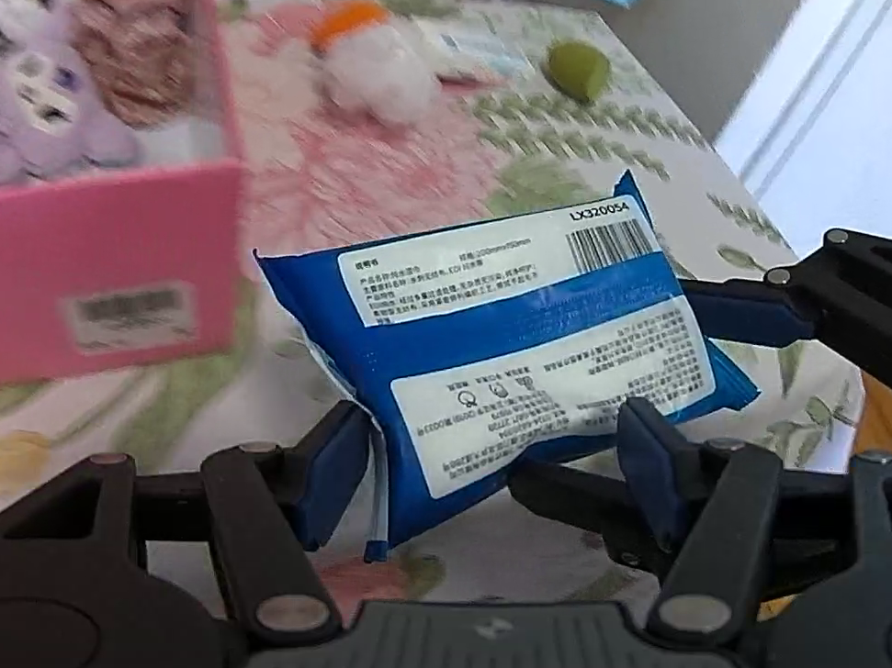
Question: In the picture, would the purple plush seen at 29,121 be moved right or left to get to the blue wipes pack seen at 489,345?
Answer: Right

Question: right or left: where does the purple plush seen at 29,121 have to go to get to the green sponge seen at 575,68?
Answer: Right

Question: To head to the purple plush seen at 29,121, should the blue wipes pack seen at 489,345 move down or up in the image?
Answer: Up

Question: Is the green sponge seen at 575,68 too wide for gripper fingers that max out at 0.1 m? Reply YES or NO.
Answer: NO

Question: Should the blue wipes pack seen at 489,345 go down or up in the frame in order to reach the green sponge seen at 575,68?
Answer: Up

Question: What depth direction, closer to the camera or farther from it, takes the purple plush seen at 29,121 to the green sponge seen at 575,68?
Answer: Farther

